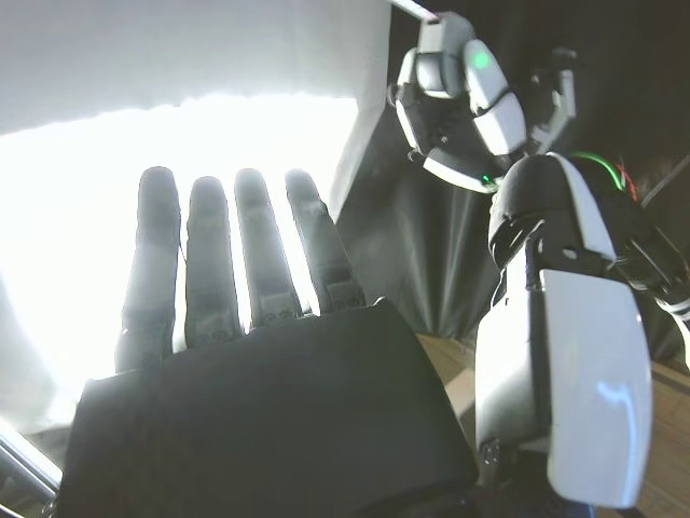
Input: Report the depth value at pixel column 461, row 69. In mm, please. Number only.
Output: 347
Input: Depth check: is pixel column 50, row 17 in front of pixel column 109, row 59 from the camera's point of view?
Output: yes
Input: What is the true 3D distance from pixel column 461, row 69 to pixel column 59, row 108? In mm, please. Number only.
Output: 418
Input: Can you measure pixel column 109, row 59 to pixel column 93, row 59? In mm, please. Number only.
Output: 16
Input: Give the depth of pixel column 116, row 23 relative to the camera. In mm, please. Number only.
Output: 329
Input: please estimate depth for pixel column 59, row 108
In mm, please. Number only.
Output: 335
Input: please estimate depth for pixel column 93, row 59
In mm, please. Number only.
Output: 332
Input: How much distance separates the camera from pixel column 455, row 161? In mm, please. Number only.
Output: 399
